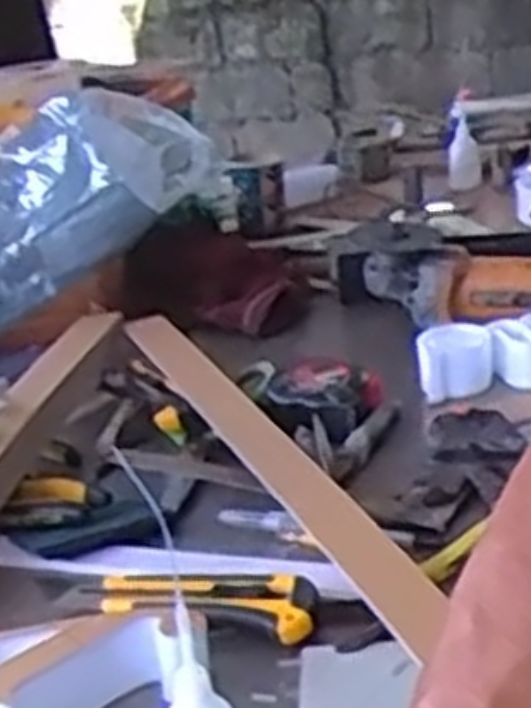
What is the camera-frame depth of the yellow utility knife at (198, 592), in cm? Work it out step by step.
Edges: (101, 585), (312, 612)
Actual span across the view ≈ 12.4 cm
Span in pixels = √((312 − 101)² + (612 − 585)²) = 213 px
Focal length ≈ 1290 px
Depth = focal length × actual span / span in pixels = 1290 × 12.4 / 213 = 75.1 cm
